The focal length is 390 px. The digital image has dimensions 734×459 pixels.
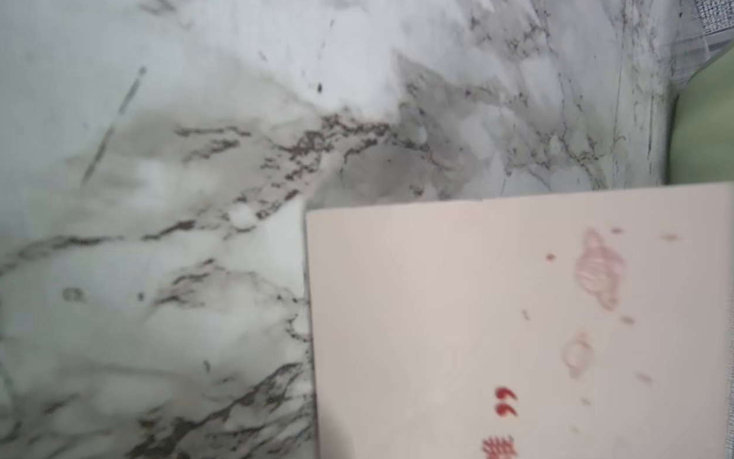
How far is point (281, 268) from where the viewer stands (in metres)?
0.081

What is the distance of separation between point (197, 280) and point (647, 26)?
0.324 m

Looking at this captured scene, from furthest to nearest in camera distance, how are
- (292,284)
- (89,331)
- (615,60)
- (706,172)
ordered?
(706,172) > (615,60) > (292,284) > (89,331)

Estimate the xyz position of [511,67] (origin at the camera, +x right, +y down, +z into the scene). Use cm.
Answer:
(5.1, -5.3, 15.6)

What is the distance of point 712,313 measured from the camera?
0.312 ft

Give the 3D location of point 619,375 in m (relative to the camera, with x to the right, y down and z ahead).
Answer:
(0.056, 0.031, 0.092)

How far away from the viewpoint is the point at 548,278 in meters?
0.094

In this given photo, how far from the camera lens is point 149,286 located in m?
0.062

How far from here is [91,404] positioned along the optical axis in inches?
2.15

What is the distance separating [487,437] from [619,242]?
51mm

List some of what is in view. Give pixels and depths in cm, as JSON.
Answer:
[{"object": "cream card", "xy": [523, 345], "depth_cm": 9.3}]

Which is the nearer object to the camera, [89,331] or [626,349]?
[89,331]

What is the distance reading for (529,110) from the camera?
168 millimetres

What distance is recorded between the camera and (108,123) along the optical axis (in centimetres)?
5.9

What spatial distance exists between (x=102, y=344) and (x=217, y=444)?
1.08 inches

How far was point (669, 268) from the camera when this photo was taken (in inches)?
3.71

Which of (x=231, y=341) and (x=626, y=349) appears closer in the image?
(x=231, y=341)

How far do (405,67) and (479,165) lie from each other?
45 mm
